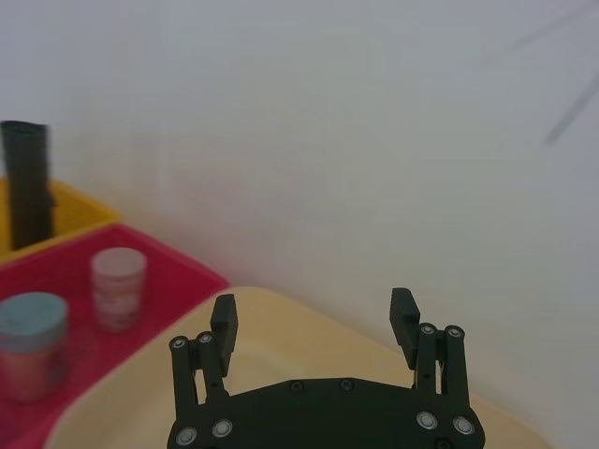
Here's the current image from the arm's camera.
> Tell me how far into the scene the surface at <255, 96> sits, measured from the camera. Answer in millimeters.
roughly 385 millimeters
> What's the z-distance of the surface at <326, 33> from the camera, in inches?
roughly 12.5 inches
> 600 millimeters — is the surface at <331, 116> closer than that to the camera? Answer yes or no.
yes
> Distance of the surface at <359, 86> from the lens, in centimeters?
roughly 31.8 centimeters
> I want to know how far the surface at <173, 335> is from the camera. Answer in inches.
roughly 12.4 inches
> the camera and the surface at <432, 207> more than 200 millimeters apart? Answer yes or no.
yes
